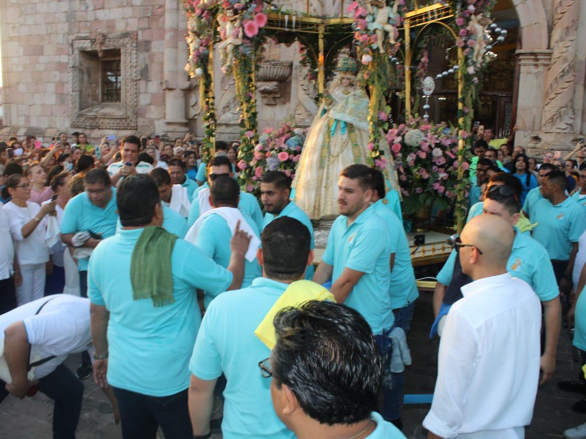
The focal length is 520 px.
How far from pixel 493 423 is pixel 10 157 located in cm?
1002

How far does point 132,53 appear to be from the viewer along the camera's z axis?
15286mm

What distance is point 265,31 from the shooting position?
7512mm

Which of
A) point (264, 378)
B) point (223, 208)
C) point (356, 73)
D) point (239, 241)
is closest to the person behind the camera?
point (264, 378)

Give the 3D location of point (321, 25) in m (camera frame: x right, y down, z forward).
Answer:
(0.41, -2.78, 7.51)

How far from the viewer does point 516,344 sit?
2.22 metres

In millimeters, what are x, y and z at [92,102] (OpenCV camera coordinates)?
(-6307, -3682, 16612)

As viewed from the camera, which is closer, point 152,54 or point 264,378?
point 264,378

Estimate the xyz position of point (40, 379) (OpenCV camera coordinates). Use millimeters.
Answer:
(-1566, 993, 3287)

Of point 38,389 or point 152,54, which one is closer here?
point 38,389

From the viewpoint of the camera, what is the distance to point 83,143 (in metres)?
13.3

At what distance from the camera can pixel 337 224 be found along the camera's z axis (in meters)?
3.78

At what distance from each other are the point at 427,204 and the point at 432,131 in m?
0.99

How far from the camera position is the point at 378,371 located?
1353 mm

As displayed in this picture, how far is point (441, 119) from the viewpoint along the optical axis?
14.6m

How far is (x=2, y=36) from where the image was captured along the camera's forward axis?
57.5ft

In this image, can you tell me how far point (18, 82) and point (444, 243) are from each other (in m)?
16.4

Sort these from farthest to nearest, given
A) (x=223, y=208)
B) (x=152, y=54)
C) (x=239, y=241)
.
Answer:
(x=152, y=54) → (x=223, y=208) → (x=239, y=241)

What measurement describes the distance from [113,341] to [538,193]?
5.35 metres

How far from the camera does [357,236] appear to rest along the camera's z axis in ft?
11.1

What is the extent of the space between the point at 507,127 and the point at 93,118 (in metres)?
12.1

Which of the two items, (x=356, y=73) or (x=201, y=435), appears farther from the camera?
(x=356, y=73)

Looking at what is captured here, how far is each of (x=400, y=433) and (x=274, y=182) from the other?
2926 millimetres
